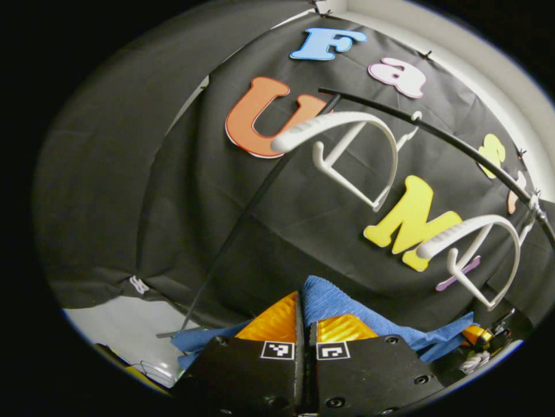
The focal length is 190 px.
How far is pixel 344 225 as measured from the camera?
0.505m

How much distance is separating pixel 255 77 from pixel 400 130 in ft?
1.659

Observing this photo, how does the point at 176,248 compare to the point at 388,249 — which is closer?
the point at 388,249

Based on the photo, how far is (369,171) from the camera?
18.48 inches

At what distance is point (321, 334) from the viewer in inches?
2.82

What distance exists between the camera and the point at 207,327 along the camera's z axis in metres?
0.780

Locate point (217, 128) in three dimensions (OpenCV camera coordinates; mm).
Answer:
(-203, -286, 524)

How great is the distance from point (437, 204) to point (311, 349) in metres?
0.634

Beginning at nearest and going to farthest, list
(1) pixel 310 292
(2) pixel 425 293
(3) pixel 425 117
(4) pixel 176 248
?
(1) pixel 310 292, (3) pixel 425 117, (2) pixel 425 293, (4) pixel 176 248

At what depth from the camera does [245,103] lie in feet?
1.605

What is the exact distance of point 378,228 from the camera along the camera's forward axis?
0.479 meters

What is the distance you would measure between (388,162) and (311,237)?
34.4cm

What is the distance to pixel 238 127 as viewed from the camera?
0.511m

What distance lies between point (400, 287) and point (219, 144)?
2.740 ft

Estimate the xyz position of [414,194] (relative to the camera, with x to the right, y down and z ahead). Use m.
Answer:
(0.398, -0.051, 0.435)

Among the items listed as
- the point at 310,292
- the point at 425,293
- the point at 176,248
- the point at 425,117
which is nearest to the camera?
the point at 310,292

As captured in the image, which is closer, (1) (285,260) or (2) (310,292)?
(2) (310,292)

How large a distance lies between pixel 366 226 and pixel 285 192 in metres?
0.264

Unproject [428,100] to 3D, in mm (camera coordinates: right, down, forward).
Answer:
(493, -441, 369)

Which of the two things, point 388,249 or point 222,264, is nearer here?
point 388,249

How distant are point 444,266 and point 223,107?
1020 millimetres

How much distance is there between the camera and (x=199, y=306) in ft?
2.498

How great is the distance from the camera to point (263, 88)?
46.9 cm
